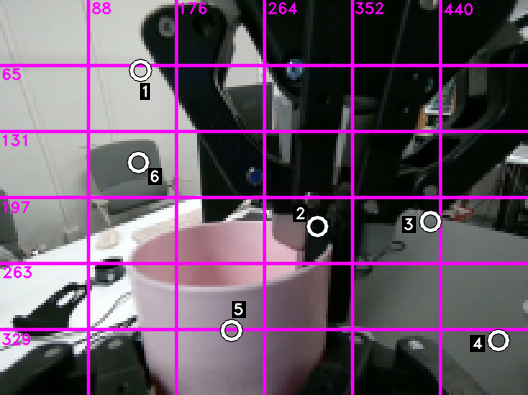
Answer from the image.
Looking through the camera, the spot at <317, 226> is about 10 cm away.
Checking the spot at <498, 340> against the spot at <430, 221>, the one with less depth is the spot at <498, 340>.
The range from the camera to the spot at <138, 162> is 209 cm.
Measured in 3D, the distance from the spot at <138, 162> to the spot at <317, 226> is 218 cm.
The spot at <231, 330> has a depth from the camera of 8 cm.
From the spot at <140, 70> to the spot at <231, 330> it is 243 cm.
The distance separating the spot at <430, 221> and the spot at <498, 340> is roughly 53 cm.
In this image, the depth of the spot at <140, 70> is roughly 216 cm.
